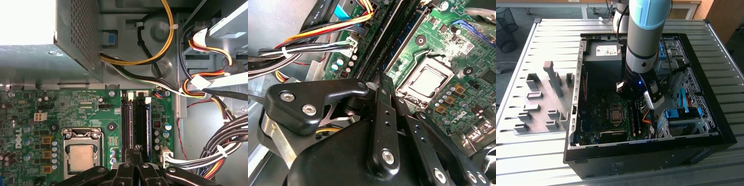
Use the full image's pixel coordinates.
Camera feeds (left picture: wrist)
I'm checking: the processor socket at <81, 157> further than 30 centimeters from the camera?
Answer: No
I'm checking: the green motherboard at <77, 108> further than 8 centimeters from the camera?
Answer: Yes
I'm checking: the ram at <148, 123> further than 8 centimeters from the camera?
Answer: Yes
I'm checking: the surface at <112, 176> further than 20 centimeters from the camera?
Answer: No
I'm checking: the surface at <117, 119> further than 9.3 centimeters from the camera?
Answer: Yes
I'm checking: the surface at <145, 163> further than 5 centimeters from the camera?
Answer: Yes
